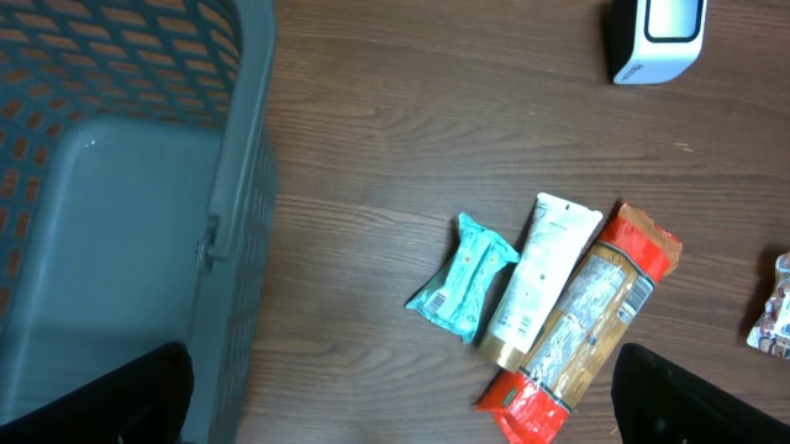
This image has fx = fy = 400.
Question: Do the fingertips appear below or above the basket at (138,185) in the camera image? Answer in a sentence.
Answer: The fingertips appear below the basket at (138,185) in the camera image.

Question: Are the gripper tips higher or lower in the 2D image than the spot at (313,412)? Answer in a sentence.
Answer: In the 2D image, the gripper tips appear higher than the spot at (313,412).

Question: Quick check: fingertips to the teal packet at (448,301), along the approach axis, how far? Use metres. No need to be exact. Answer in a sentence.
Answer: In the gripper's forward direction, the gap from the tips to the teal packet at (448,301) measures 0.29 m.

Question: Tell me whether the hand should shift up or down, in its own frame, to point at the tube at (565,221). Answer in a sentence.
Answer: To aim directly at the tube at (565,221), the end effector must shift, in its own frame, down.

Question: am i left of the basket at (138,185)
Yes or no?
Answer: No

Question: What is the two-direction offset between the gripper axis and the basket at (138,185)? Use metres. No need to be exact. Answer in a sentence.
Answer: The in-plane displacement from the gripper axis to the basket at (138,185) amounts to 0.28 m to the left and 0.08 m down.

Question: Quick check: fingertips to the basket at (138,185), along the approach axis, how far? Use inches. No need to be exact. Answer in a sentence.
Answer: Counting only the direction the gripper points, the basket at (138,185) is ahead of the jaw tips by 13 in.

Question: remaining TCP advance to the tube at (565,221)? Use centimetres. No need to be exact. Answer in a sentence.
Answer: The along-axis distance from the fingertips to the tube at (565,221) works out to 35 cm.

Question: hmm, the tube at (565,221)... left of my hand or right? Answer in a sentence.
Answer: With the gripper as reference, the tube at (565,221) sits to the right.

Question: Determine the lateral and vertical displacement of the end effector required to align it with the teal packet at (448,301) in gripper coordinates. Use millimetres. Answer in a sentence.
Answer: The in-plane displacement from the gripper axis to the teal packet at (448,301) amounts to 56 mm to the right and 198 mm down.

